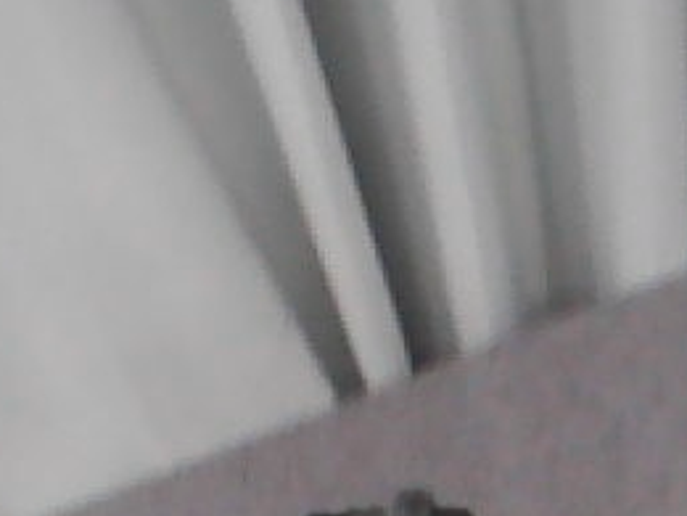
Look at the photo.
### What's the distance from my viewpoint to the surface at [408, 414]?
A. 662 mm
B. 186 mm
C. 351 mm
A. 662 mm

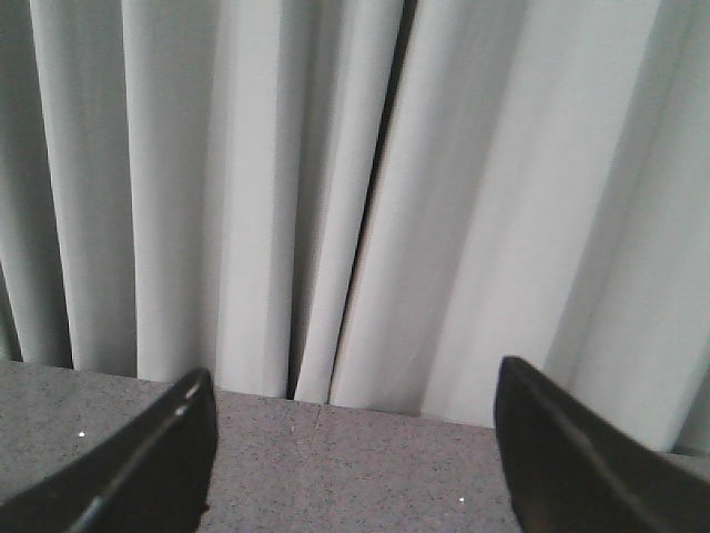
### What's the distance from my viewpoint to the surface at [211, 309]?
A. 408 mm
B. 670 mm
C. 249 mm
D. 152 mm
B. 670 mm

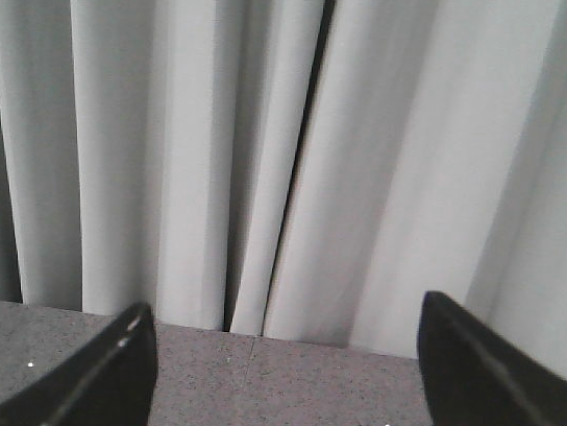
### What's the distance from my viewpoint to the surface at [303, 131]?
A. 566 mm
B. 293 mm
A. 566 mm

